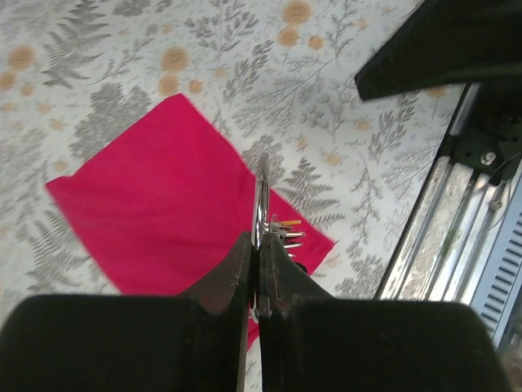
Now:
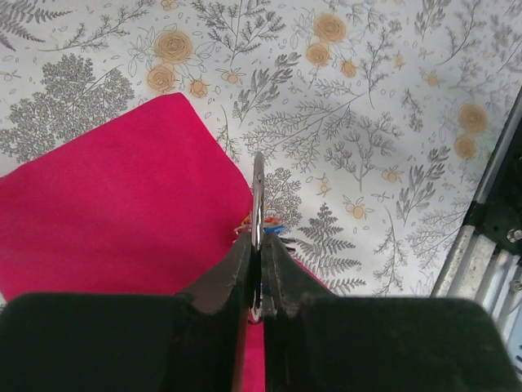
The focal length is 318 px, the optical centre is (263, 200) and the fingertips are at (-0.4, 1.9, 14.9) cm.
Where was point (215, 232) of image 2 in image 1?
[217, 195]
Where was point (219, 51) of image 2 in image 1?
[208, 54]
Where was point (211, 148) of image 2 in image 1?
[208, 130]
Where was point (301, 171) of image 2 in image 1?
[281, 134]
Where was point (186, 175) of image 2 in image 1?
[191, 153]
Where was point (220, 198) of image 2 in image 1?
[218, 167]
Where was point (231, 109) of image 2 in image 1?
[221, 97]
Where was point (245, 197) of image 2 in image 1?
[237, 164]
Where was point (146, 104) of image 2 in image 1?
[157, 106]
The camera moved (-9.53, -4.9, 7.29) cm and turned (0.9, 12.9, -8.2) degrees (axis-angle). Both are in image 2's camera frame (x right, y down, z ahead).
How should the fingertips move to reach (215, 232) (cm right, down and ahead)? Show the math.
Same point in image 1: (217, 195)
Lens distortion: small
With the camera's turn undone = (217, 195) rotated by (-0.9, -12.9, 8.2) degrees = (141, 188)
Parallax in x = 141 - 215 = -74 px
Pixels from centre = 141 - 263 = -122 px
Depth = (focal length * move right - pixels from centre * move ahead) / parallax = (318 * (-9.53) - (-122) * 7.29) / (-74) = (-3030.54 - (-889.38)) / (-74) = -2141.16 / (-74) = 28.9 cm
Right of the camera = (x - centre x) * depth / focal length = (215 - 263) * 28.9 / 318 = -4.4 cm
Down from the camera = (y - centre y) * depth / focal length = (232 - 200) * 28.9 / 318 = 2.9 cm
From the fingertips = (right, down, depth) - fingertips = (-4.4, 2.9, 28.9) - (-0.4, 1.9, 14.9) = (-4.0, 1.0, 14.0) cm
Would closing now pinch that exact spot? no
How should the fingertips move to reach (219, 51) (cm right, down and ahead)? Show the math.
Same point in image 1: (208, 54)
Lens distortion: small
With the camera's turn undone = (208, 54) rotated by (-0.9, -12.9, 8.2) degrees = (154, 40)
Parallax in x = 154 - 219 = -65 px
Pixels from centre = 154 - 263 = -109 px
Depth = (focal length * move right - pixels from centre * move ahead) / parallax = (318 * (-9.53) - (-109) * 7.29) / (-65) = (-3030.54 - (-794.61)) / (-65) = -2235.93 / (-65) = 34.4 cm
Right of the camera = (x - centre x) * depth / focal length = (219 - 263) * 34.4 / 318 = -4.8 cm
Down from the camera = (y - centre y) * depth / focal length = (51 - 200) * 34.4 / 318 = -16.1 cm
From the fingertips = (right, down, depth) - fingertips = (-4.8, -16.1, 34.4) - (-0.4, 1.9, 14.9) = (-4.4, -18.0, 19.5) cm
Would closing now pinch that exact spot? no
